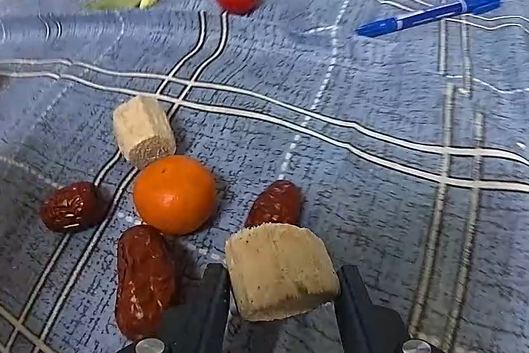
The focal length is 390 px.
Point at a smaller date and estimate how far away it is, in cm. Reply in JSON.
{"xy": [278, 203], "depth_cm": 14.4}
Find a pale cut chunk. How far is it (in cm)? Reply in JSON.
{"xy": [281, 272], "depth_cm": 10.1}
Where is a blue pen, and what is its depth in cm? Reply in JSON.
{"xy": [429, 15], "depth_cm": 23.3}
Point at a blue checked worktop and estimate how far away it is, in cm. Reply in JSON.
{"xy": [410, 194], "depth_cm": 15.6}
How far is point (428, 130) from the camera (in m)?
0.173
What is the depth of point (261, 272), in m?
0.103
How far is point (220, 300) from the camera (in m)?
0.100
